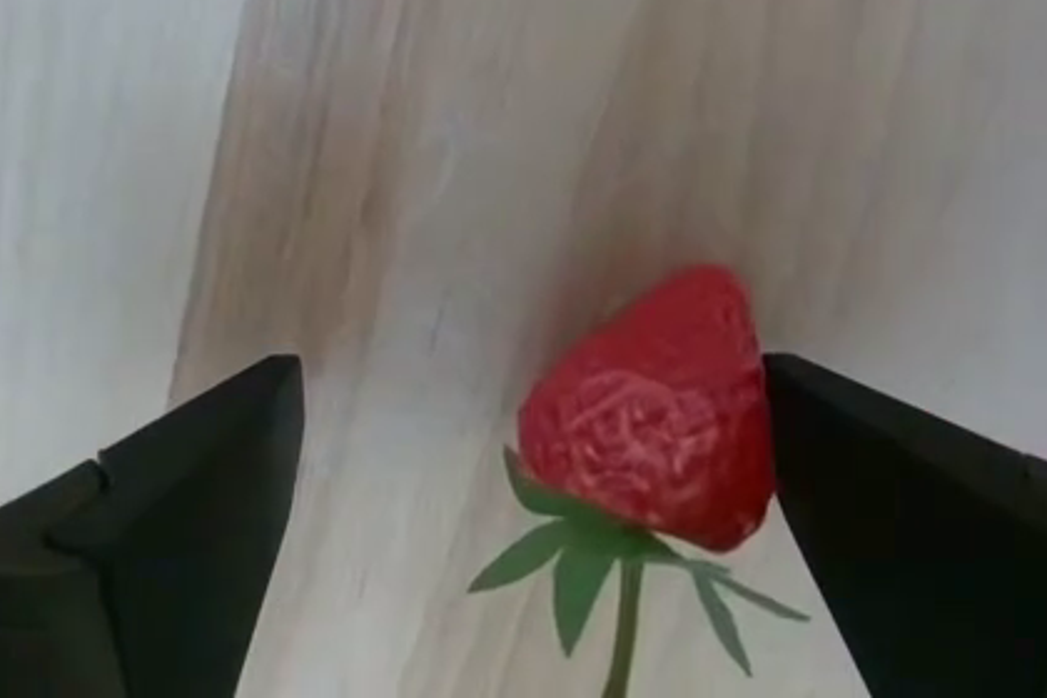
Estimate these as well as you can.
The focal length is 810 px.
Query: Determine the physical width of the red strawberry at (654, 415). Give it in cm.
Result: 2.5
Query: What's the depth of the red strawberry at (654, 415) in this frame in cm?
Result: 9.0
